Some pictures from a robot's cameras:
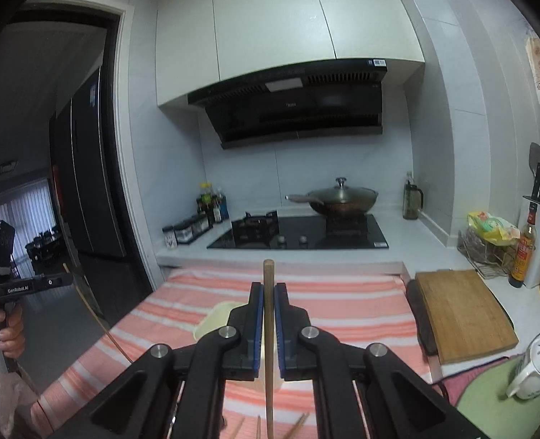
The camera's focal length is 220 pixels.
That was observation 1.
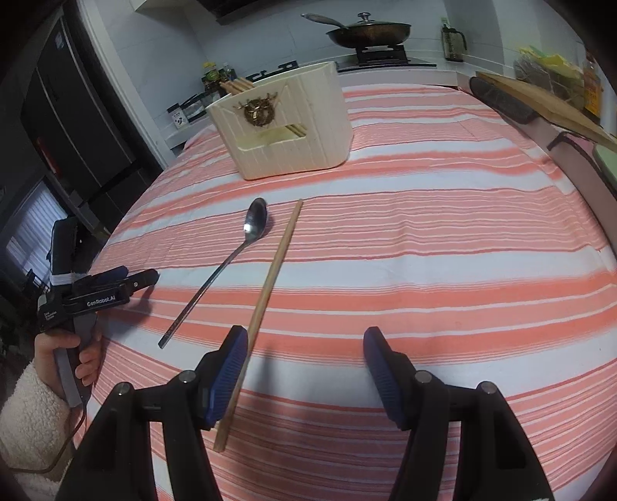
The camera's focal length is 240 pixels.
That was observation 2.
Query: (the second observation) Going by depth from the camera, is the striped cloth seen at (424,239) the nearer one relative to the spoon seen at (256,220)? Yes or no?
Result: yes
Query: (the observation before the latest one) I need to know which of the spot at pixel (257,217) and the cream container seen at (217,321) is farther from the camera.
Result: the spot at pixel (257,217)
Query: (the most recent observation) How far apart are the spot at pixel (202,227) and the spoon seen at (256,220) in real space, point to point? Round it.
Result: approx. 10 cm
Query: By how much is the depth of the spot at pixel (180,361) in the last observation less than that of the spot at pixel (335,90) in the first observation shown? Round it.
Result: 69 cm
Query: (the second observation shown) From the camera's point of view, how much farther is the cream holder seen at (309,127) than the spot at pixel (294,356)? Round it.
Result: approx. 9 cm
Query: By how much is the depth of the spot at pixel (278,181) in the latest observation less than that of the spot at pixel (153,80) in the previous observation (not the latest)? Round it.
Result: 59 cm
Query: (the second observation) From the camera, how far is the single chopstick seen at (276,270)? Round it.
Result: approx. 19 cm
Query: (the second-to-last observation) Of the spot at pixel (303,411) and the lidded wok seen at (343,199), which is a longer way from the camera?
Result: the lidded wok seen at (343,199)
